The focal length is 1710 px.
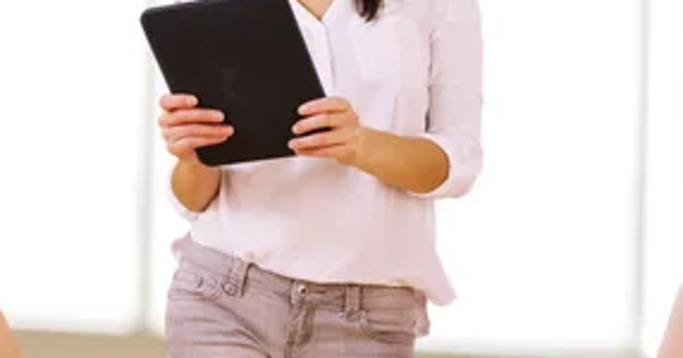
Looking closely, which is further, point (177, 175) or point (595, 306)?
point (595, 306)

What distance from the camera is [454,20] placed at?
2.71 m

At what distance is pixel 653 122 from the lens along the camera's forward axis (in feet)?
16.8

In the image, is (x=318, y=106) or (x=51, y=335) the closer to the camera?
(x=318, y=106)

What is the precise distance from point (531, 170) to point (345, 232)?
2734mm

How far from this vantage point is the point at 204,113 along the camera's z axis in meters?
2.52

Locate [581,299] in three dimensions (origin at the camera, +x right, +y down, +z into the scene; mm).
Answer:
(722, 363, 5226)

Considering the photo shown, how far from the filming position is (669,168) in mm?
5087

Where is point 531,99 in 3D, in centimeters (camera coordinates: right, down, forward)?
(58, -25, 526)

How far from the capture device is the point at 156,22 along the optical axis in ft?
7.96

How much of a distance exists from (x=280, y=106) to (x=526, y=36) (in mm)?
2858

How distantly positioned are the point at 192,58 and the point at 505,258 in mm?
2932

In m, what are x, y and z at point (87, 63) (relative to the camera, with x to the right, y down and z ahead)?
(-0.85, -0.38, 5.64)

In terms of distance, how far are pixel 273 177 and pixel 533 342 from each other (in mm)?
2776

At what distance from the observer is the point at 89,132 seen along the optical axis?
5635 mm

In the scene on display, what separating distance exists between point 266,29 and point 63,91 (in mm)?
3363

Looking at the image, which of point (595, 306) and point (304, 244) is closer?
point (304, 244)

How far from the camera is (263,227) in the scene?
2.59 metres

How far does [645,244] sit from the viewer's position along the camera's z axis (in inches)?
203

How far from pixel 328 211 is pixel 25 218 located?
3.28 meters

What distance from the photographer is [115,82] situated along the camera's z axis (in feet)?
18.4
